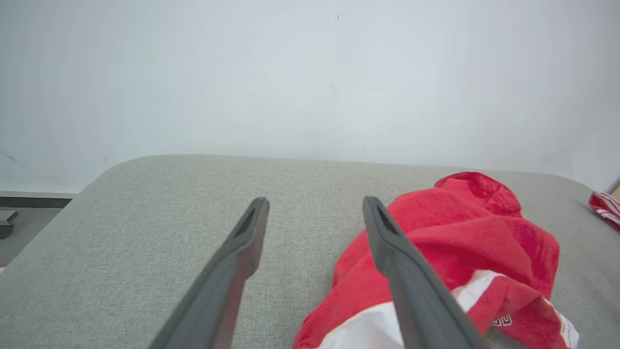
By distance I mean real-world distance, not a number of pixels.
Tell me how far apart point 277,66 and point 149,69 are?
11.68 inches

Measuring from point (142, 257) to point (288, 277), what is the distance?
0.468 feet

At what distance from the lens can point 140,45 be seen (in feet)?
1.72

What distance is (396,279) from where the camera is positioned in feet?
0.23

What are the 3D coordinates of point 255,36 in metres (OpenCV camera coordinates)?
(-0.121, -0.298, 0.549)

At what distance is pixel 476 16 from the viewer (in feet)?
1.93

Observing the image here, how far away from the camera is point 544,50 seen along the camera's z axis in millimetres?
656

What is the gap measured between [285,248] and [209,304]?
199 mm

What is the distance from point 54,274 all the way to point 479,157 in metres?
1.05

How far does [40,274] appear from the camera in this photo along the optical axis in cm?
21.0

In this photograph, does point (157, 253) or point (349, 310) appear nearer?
point (349, 310)

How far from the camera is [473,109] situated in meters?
0.73

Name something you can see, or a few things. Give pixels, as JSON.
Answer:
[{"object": "garment", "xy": [484, 242]}]

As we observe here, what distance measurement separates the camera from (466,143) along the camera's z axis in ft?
2.61

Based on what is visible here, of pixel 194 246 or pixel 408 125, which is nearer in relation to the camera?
pixel 194 246

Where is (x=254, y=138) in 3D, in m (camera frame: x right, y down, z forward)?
(-0.151, -0.081, 0.681)

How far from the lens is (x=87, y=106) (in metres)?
0.57

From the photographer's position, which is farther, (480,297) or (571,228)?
(571,228)
